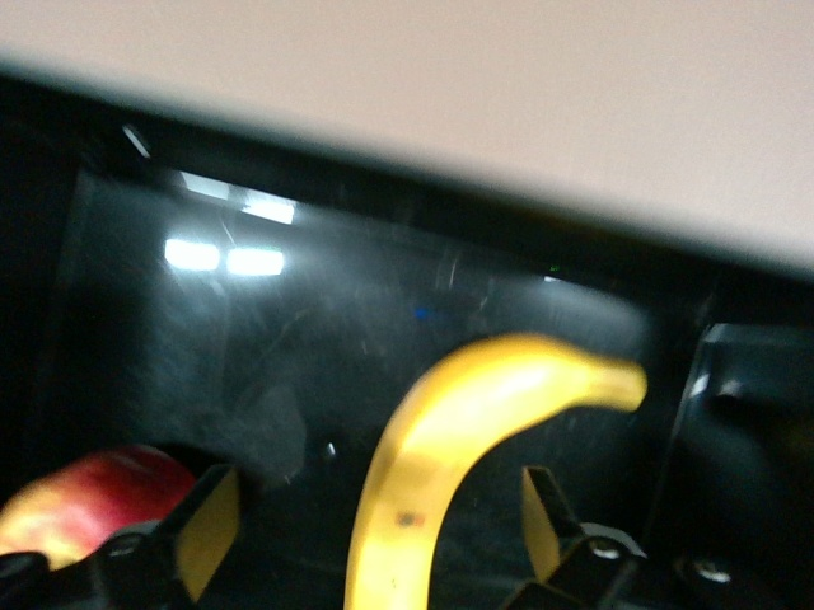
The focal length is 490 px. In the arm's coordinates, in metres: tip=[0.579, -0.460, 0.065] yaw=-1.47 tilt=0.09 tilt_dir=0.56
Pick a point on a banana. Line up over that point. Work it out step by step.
Banana: pixel (445, 445)
Spot straight below the gripper: (387, 469)
Gap right in the picture: about 0.022 m
Gap up in the picture: about 0.010 m
Picture right, in the arm's axes = (cos(yaw), sin(yaw)) = (cos(-1.47), sin(-1.47)) = (0.101, -0.995)
Picture up, in the arm's axes = (-sin(yaw), cos(yaw)) = (0.995, 0.101)
Move = gap right * picture right + gap up * picture up = 0.022 * (0.101, -0.995) + 0.010 * (0.995, 0.101) = (0.012, -0.021) m
Target = tip + move = (0.579, -0.460) + (0.012, -0.021) = (0.591, -0.481) m
Distance to move = sqrt(0.012^2 + (-0.021)^2) = 0.024 m
Lined up before moving (within 0.02 m)? 0.024 >= 0.02, so no
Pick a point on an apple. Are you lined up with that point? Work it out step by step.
Apple: pixel (88, 502)
Spot straight below the gripper: (387, 469)
Gap right in the picture: about -0.109 m
Gap up in the picture: about -0.006 m
Picture right, in the arm's axes = (cos(yaw), sin(yaw)) = (cos(-1.47), sin(-1.47)) = (0.101, -0.995)
Picture up, in the arm's axes = (-sin(yaw), cos(yaw)) = (0.995, 0.101)
Move = gap right * picture right + gap up * picture up = -0.109 * (0.101, -0.995) + (-0.006) * (0.995, 0.101) = (-0.017, 0.108) m
Target = tip + move = (0.579, -0.460) + (-0.017, 0.108) = (0.562, -0.352) m
Distance to move = sqrt((-0.017)^2 + 0.108^2) = 0.109 m
Lined up (within 0.02 m)? 0.109 >= 0.02, so no
